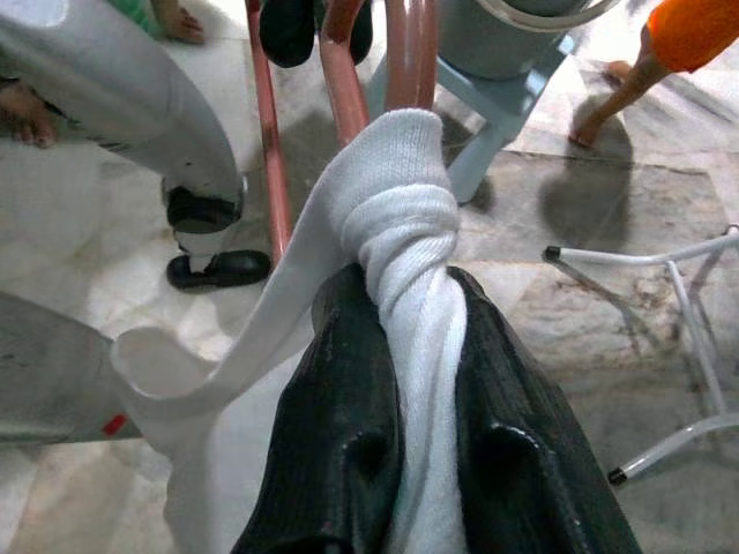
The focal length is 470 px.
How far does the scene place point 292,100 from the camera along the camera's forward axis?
42.16 inches

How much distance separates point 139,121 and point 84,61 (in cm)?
6.5

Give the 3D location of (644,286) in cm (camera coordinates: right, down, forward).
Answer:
(65.7, 3.4, 111.8)

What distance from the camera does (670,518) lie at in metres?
0.940

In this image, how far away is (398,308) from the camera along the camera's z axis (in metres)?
0.068

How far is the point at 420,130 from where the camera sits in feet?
0.242

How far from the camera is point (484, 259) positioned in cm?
104.5

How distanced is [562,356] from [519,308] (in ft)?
0.447

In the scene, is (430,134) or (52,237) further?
(52,237)

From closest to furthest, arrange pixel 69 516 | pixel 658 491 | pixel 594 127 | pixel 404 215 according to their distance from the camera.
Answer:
pixel 404 215, pixel 69 516, pixel 658 491, pixel 594 127

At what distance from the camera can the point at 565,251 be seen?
1055 mm

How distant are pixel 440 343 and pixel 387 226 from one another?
0.065 feet

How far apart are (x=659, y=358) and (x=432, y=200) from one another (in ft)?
3.945

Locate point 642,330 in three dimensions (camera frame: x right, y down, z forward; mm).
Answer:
(628, 134, 1077)

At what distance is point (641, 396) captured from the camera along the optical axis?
1.020m

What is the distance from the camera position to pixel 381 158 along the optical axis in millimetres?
74

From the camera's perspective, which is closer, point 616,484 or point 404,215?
point 404,215

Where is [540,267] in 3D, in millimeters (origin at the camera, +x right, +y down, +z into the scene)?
(391, -12, 1070)

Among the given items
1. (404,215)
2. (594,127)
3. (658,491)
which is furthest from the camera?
(594,127)

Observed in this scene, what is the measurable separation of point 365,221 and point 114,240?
0.996m

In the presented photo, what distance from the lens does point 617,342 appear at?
1.051m

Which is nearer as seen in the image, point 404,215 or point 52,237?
point 404,215

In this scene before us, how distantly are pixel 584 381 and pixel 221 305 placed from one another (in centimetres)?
77.2
